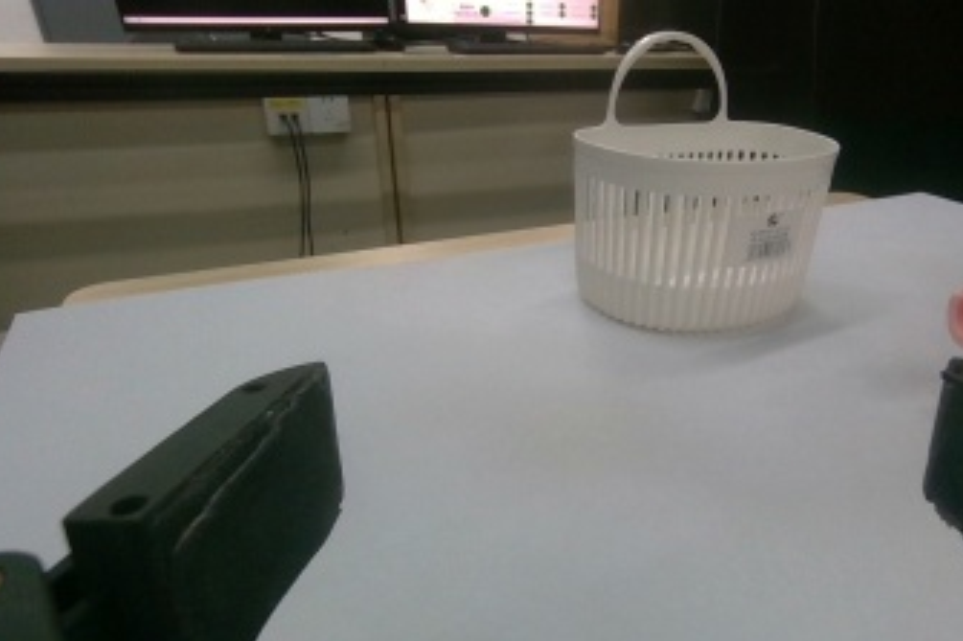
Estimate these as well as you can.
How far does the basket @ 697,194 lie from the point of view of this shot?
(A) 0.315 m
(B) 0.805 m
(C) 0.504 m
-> (A) 0.315 m
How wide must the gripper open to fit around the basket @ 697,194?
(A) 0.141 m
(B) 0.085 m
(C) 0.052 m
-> (A) 0.141 m
